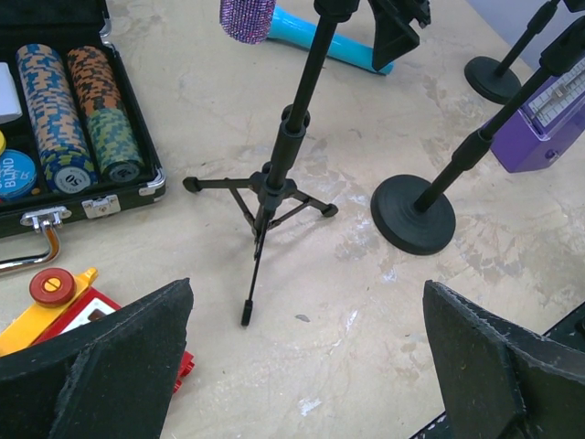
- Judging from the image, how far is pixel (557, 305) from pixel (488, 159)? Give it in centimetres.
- Approximately 22.9 centimetres
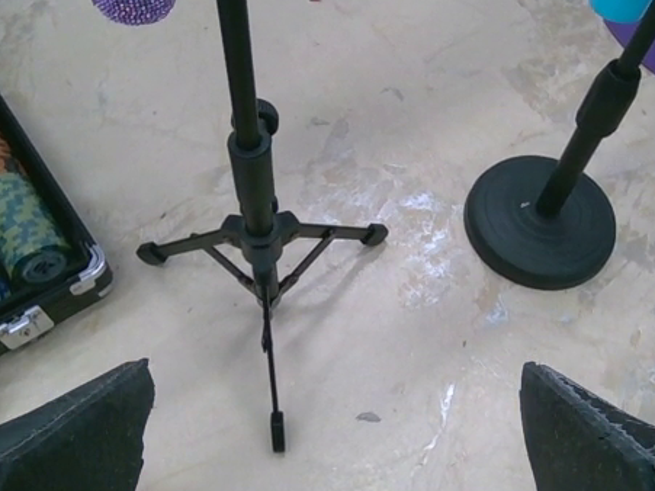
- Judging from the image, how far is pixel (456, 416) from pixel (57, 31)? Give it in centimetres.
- Approximately 45.3 centimetres
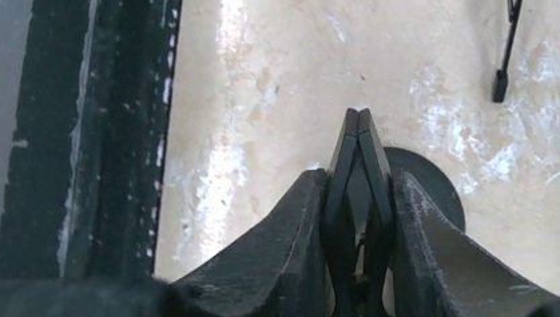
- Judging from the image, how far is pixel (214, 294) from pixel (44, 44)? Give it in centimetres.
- Approximately 42.4 centimetres
